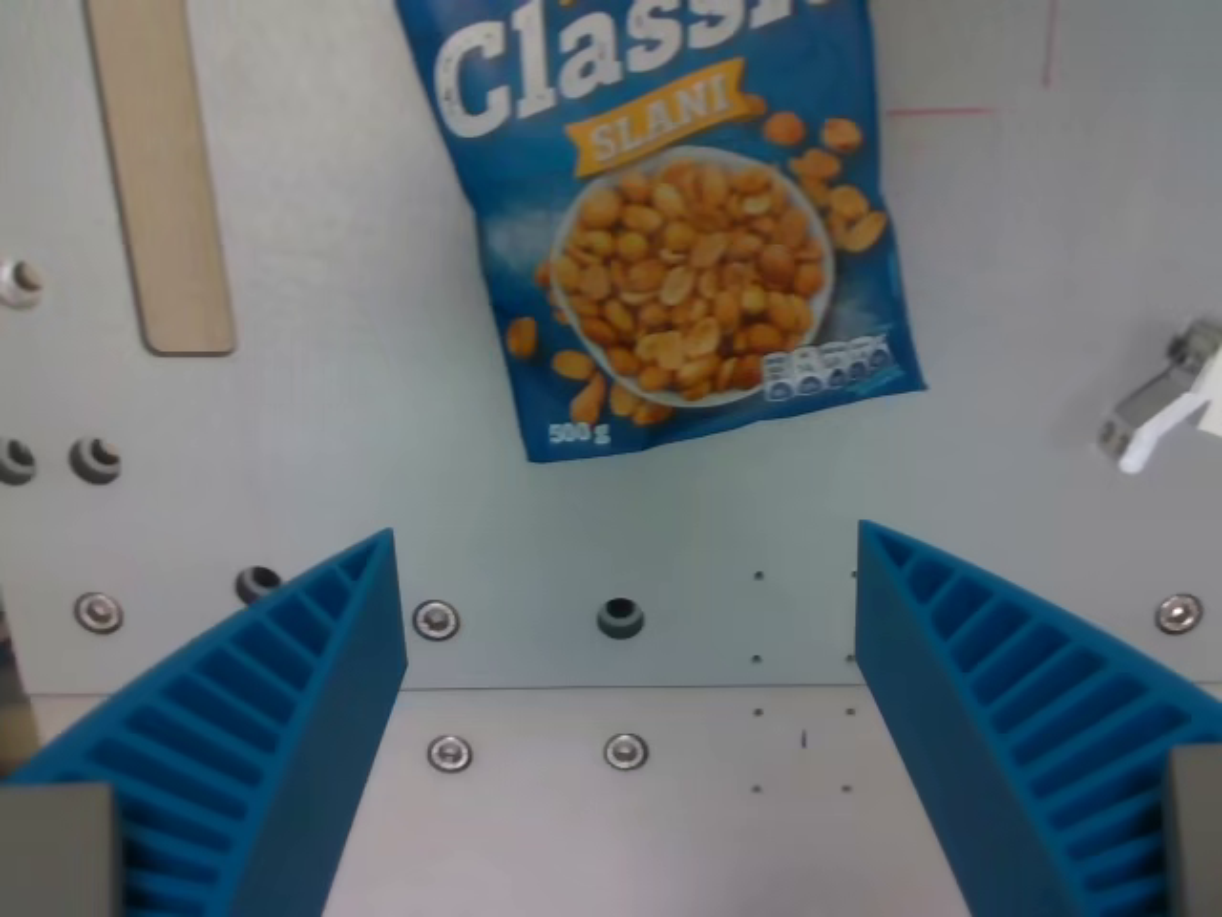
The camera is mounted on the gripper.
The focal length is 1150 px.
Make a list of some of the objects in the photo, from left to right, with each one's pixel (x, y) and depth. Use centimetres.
1. wooden strip: [142, 48], 37.0 cm
2. blue peanut bag: [684, 226], 36.1 cm
3. metal bracket: [1192, 384], 40.0 cm

